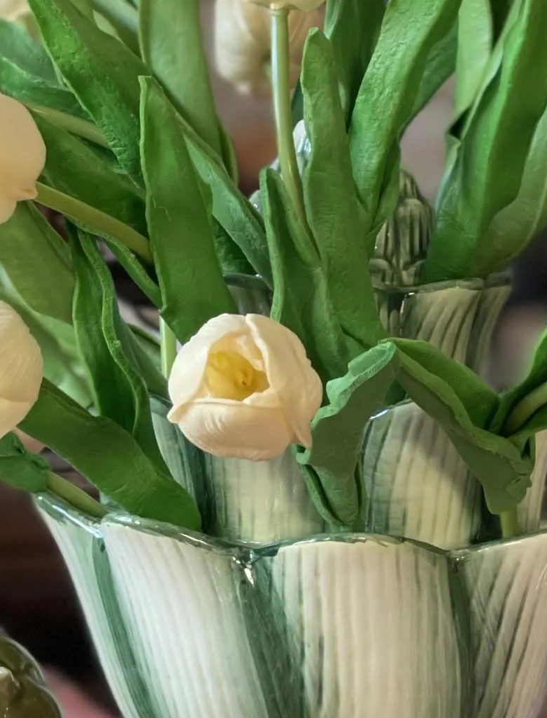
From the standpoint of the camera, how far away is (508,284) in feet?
2.04

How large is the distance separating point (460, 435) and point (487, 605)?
0.18ft

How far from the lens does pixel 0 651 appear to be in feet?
1.75

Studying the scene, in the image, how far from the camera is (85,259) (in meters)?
0.58

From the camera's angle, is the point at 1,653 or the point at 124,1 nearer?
the point at 1,653

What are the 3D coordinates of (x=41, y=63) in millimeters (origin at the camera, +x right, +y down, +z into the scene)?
(-68, -87, 636)

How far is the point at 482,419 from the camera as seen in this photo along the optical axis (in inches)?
22.2

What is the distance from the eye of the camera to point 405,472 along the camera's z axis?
0.58m

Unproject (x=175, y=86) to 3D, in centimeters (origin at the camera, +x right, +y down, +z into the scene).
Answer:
(-3, -8, 62)

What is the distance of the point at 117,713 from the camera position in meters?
1.13

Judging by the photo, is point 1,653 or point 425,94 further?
point 425,94

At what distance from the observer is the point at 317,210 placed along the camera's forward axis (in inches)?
21.3

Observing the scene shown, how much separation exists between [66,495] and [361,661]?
0.10 metres

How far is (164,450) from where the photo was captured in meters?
0.61

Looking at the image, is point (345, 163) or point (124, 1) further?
point (124, 1)

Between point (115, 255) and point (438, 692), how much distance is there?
0.15 meters

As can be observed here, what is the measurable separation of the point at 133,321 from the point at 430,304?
128 millimetres

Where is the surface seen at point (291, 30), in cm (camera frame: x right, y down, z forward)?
(1, -10, 63)

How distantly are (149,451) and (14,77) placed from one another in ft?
0.37

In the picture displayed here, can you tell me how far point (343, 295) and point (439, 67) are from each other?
0.13m

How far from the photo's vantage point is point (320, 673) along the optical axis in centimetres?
56
